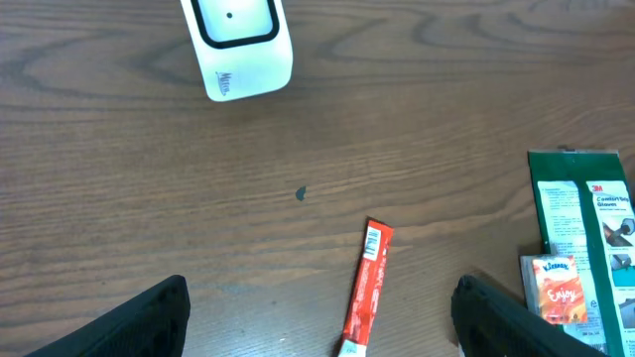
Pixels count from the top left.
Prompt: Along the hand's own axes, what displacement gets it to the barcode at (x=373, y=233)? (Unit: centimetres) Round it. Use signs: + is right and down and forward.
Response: 6, 13, 21

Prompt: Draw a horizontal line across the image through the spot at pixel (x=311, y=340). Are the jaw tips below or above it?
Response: Above.

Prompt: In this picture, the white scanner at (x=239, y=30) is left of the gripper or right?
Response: left

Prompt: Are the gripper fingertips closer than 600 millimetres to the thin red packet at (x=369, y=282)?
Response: Yes.

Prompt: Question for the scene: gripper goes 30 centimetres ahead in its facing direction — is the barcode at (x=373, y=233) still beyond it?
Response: No.

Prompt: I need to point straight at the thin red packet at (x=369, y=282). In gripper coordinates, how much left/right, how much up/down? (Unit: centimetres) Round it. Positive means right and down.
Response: 5, 17

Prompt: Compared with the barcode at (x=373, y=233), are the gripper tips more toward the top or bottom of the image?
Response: Bottom.

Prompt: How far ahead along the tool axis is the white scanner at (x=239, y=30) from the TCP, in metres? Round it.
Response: 0.25

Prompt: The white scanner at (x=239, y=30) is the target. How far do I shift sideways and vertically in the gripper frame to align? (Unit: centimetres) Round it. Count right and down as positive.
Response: -7, -7

